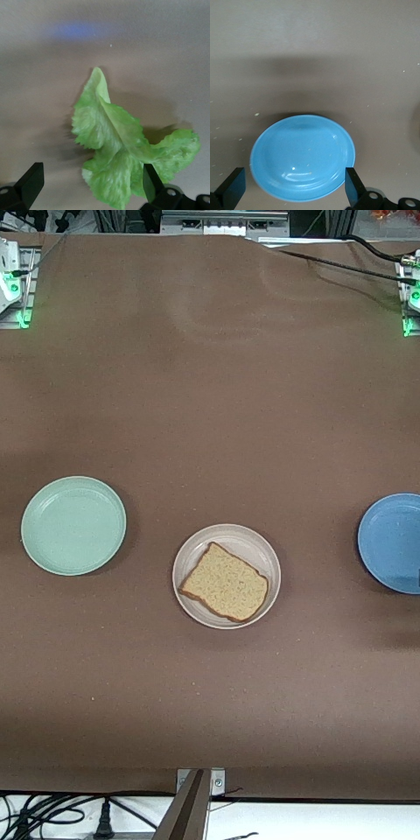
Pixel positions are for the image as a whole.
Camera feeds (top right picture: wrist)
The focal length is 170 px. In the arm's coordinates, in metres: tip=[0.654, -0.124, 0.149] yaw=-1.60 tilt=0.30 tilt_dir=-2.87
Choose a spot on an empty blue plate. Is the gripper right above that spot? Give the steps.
Empty blue plate: at (303, 153)
Where the gripper would land: (292, 108)
Offset right in the image ≈ 0.016 m
Offset up in the image ≈ -0.095 m
Image right, in the arm's axes = (cos(yaw), sin(yaw)) = (cos(-1.60), sin(-1.60)) = (-0.029, -1.000)
Image up, in the arm's axes = (-sin(yaw), cos(yaw)) = (1.000, -0.029)
Move = offset right × image right + offset up × image up = 0.016 × (-0.029, -1.000) + (-0.095) × (1.000, -0.029) = (-0.095, -0.013) m
Target = tip + move = (0.654, -0.124) + (-0.095, -0.013) = (0.559, -0.137) m
Distance to move = √((-0.095)² + (-0.013)²) = 0.096 m
Lined up (within 0.02 m)? 0.096 ≥ 0.02, so no
